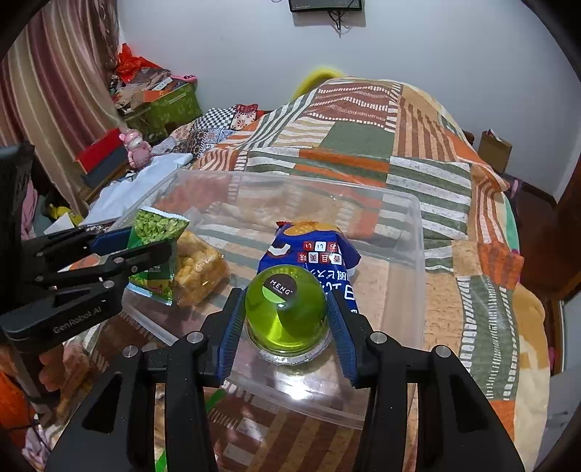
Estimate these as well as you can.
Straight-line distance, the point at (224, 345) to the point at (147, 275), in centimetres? 12.2 centimetres
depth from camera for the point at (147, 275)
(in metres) 0.157 metres
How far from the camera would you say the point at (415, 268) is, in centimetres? 11.3 centimetres
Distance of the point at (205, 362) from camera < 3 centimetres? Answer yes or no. No
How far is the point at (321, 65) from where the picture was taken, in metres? 1.044 metres
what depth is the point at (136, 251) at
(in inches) 5.2 inches
